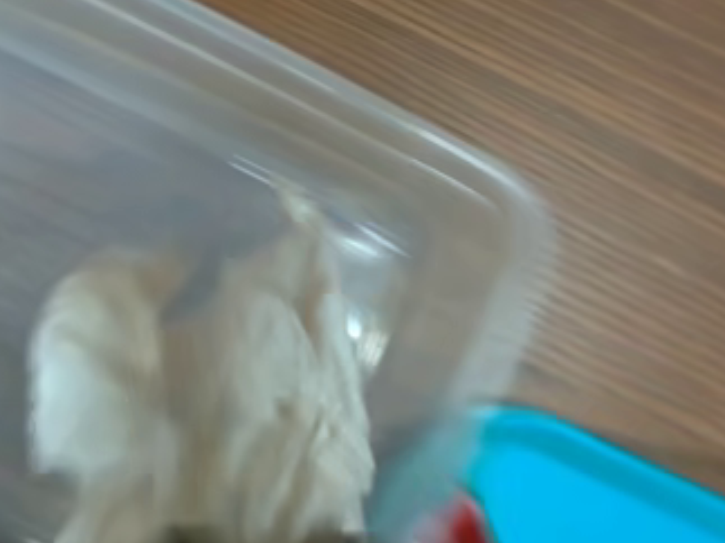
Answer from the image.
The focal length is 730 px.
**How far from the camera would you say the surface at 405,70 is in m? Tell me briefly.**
Its depth is about 0.280 m.

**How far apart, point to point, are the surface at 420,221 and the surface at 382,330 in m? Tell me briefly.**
I get 0.044 m.

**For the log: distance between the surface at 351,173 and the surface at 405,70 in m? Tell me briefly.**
They're about 0.045 m apart.

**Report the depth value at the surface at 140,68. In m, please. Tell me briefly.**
Depth: 0.259 m.

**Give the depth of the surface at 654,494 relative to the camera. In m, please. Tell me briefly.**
Around 0.279 m.

